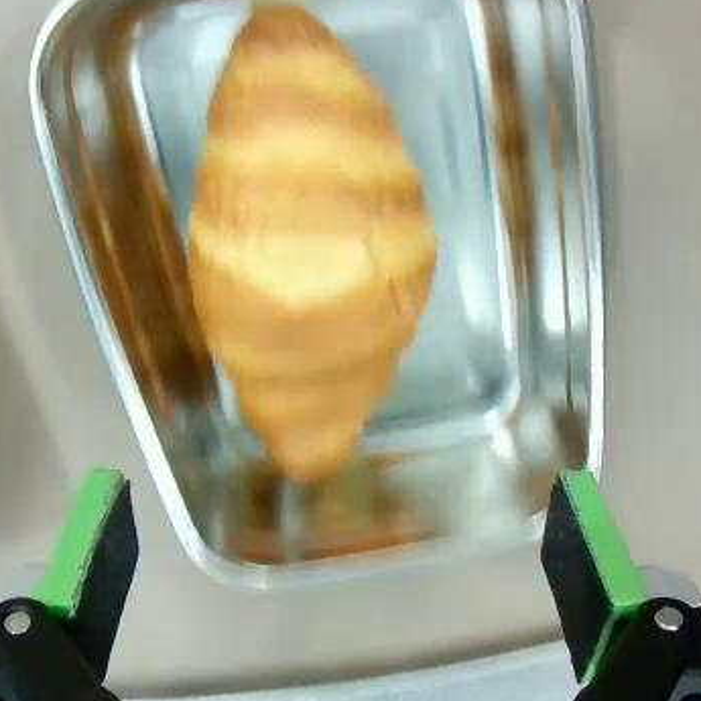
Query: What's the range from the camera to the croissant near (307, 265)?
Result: ~0.180 m
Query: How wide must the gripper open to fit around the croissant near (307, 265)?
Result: ~0.066 m
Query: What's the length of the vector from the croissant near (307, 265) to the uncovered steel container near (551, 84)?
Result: ~0.077 m
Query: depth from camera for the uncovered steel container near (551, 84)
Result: ~0.178 m
